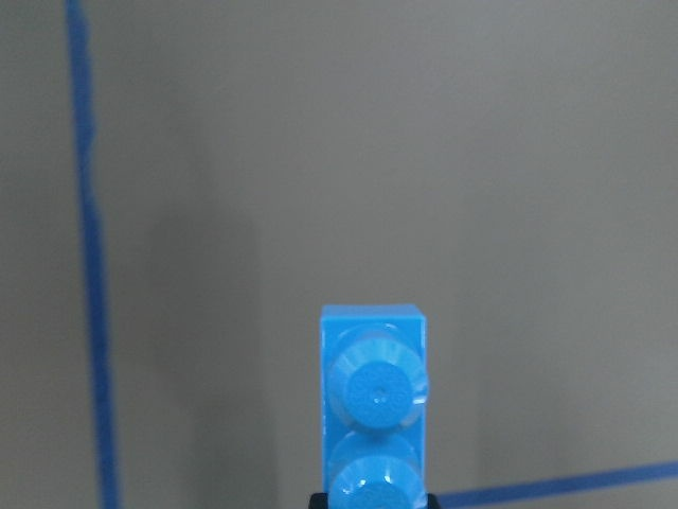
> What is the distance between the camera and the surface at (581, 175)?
26.9 cm.
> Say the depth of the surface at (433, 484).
27.1 cm.
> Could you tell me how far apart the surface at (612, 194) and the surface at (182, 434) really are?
26.4 cm.
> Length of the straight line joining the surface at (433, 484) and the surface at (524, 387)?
7.3 cm.
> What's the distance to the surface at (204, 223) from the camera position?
24.5 cm.
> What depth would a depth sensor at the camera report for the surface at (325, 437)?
13.5 cm.
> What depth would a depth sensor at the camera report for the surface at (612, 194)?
27.3 cm.
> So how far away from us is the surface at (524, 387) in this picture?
27.5 cm.
